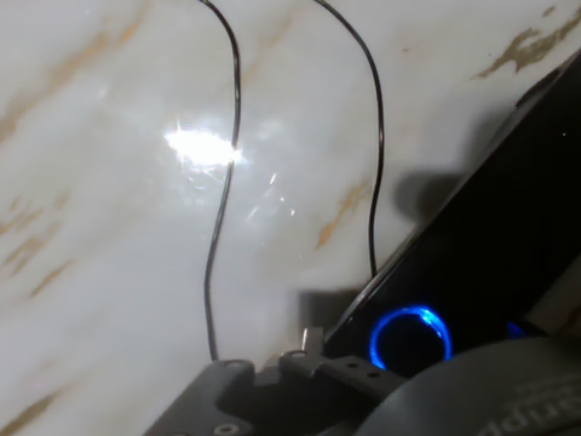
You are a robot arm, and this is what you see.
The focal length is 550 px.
What is the depth value of the point at [456, 115]? Answer: 29.0 cm
camera to the point at [380, 206] distance pls Answer: 29.4 cm
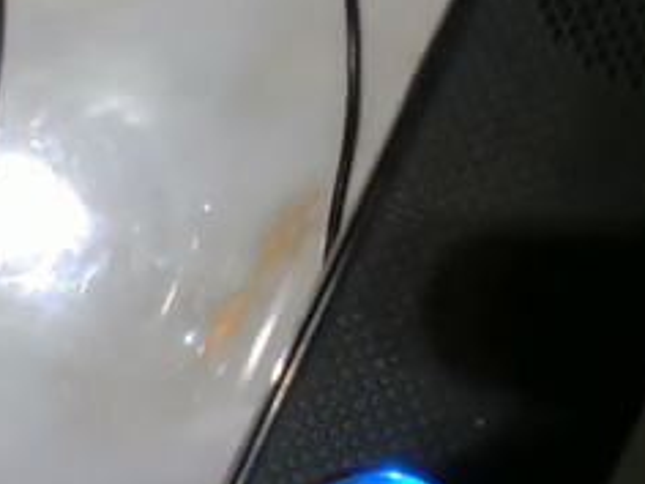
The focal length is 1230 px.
What is the depth value of the point at [329, 99]? Answer: 26.9 cm
camera to the point at [405, 299] distance pls Answer: 18.3 cm
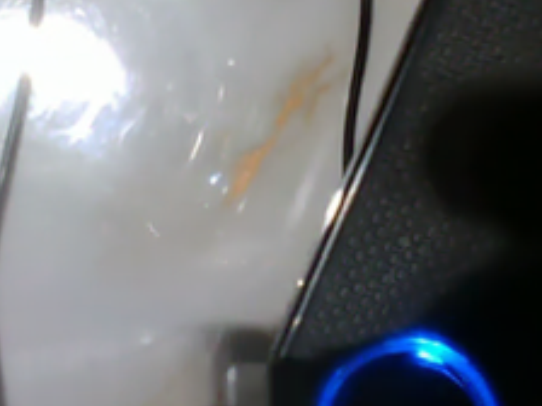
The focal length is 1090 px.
What is the depth value of the point at [323, 37]? Answer: 26.6 cm
camera to the point at [485, 158] distance pls Answer: 18.7 cm
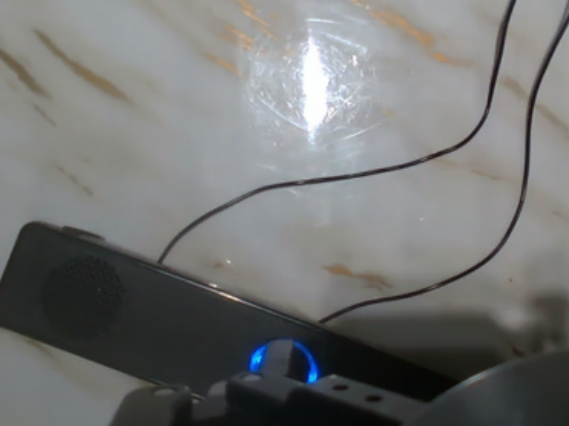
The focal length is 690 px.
What is the depth value of the point at [347, 313]? Answer: 43.1 cm
camera to the point at [255, 31] distance pls Answer: 42.7 cm
